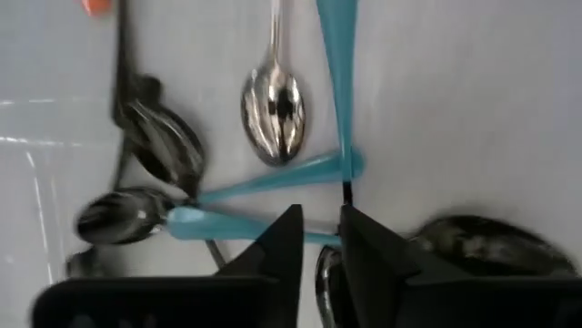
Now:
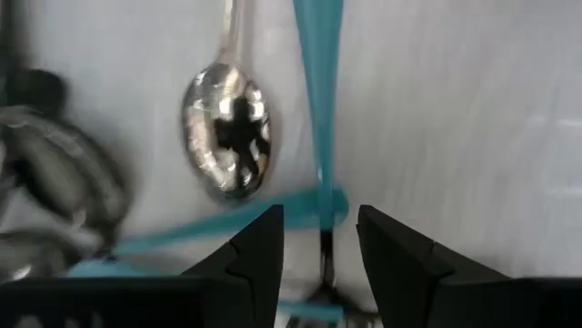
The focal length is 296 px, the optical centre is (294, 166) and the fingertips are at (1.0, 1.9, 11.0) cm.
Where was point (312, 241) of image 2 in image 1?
[337, 189]
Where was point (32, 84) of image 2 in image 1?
[142, 85]
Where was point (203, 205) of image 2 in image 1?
[257, 165]
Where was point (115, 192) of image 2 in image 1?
[199, 157]
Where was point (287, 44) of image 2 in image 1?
[316, 42]
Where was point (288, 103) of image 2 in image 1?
[317, 87]
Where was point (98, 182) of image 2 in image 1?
[187, 153]
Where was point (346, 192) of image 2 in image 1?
[365, 153]
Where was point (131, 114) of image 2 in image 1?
[206, 101]
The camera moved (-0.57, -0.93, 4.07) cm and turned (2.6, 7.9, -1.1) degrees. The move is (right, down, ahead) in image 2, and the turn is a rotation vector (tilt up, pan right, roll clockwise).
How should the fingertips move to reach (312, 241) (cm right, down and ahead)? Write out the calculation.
Match in image 1: (337, 189)
Lens distortion: small
Corrected for the turn = (337, 189) rotated by (-2.6, -7.9, 1.1) degrees = (295, 203)
Parallax in y = 203 - 241 = -38 px
Pixels from centre = 203 - 166 = 37 px
Depth = (focal length * move down - pixels from centre * move ahead) / parallax = (296 * (-0.93) - 37 * 4.07) / (-38) = (-275.28 - 150.59) / (-38) = -425.87 / (-38) = 11.2 cm
Right of the camera = (x - centre x) * depth / focal length = (312 - 294) * 11.2 / 296 = 0.7 cm
Down from the camera = (y - centre y) * depth / focal length = (241 - 166) * 11.2 / 296 = 2.8 cm
From the fingertips = (right, down, depth) - fingertips = (0.7, 2.8, 11.2) - (1.0, 1.9, 11.0) = (-0.3, 0.9, 0.2) cm
Would closing now pinch that exact spot? yes
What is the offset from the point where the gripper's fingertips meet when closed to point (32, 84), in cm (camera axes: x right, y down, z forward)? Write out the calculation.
Match in image 1: (142, 85)
Lens distortion: small
Corrected for the turn = (142, 85) rotated by (-2.6, -7.9, 1.1) degrees = (90, 89)
Parallax in x = 90 - 32 = 58 px
Pixels from centre = 90 - 294 = -204 px
Depth = (focal length * move right - pixels from centre * move ahead) / parallax = (296 * (-0.57) - (-204) * 4.07) / 58 = (-168.72 - (-830.28)) / 58 = 661.56 / 58 = 11.4 cm
Right of the camera = (x - centre x) * depth / focal length = (32 - 294) * 11.4 / 296 = -10.1 cm
Down from the camera = (y - centre y) * depth / focal length = (84 - 166) * 11.4 / 296 = -3.2 cm
From the fingertips = (right, down, depth) - fingertips = (-10.1, -3.2, 11.4) - (1.0, 1.9, 11.0) = (-11.1, -5.1, 0.4) cm
Would closing now pinch that exact spot? no
